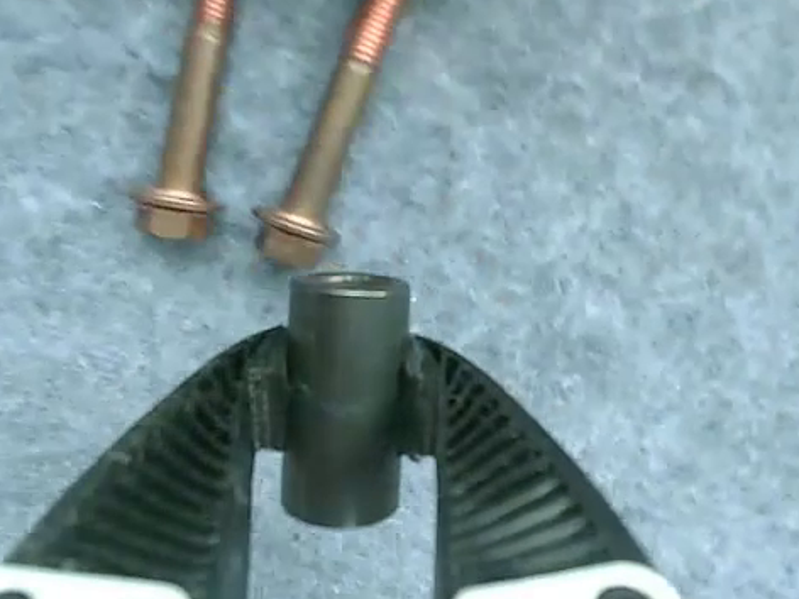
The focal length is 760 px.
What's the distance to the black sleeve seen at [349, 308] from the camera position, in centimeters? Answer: 11.3 cm
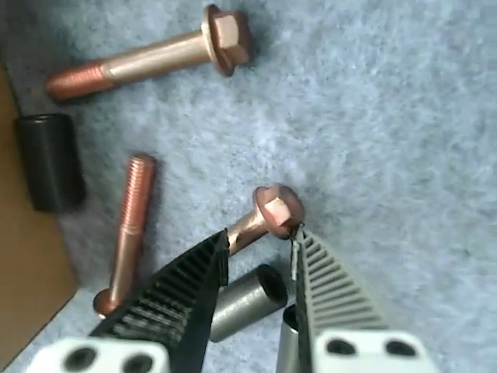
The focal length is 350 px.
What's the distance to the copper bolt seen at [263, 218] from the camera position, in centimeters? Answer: 12.1 cm
